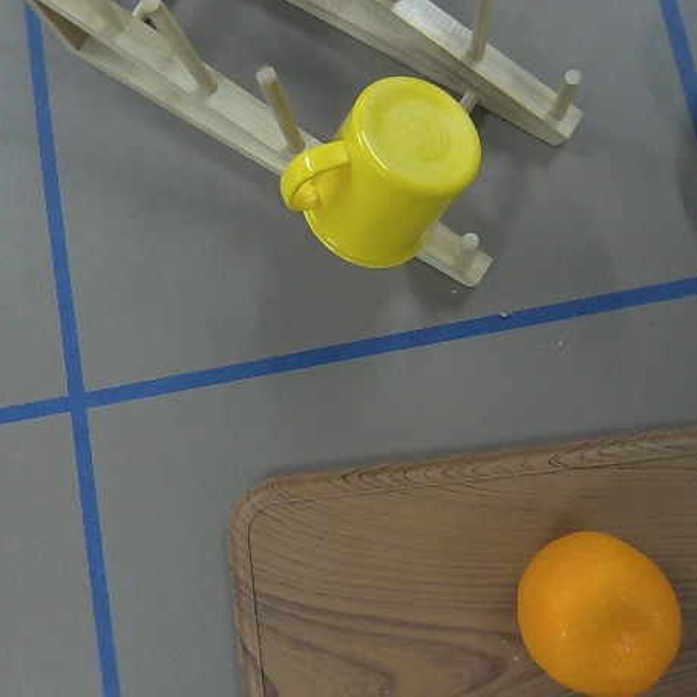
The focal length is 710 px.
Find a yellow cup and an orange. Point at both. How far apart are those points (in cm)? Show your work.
Yellow cup: pixel (389, 169), depth ≈ 31.8 cm
Orange: pixel (599, 613), depth ≈ 32.7 cm
Difference in the image plane ≈ 22.5 cm
Depth difference = 32.7 - 31.8 = 0.9 cm
Straight-line distance = √(difference in the image plane² + depth difference²) = √(22.5² + 0.9²) = 22.5 cm
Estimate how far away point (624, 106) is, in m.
0.428
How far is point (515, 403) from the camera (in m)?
0.412
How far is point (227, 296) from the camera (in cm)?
44.0
